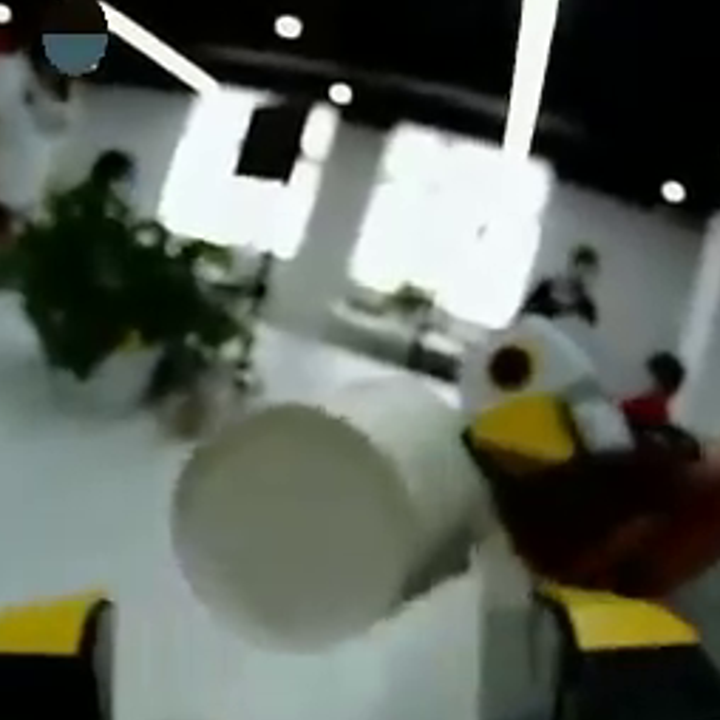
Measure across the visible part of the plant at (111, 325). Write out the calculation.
Physical size ≈ 23.4 cm
Edges: (85, 379), (161, 226)
Apparent size = sqrt((161 - 85)^2 + (379 - 226)^2) = 171 px
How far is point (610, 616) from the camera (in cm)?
8.6
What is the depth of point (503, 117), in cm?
478.1
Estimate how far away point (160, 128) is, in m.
5.679
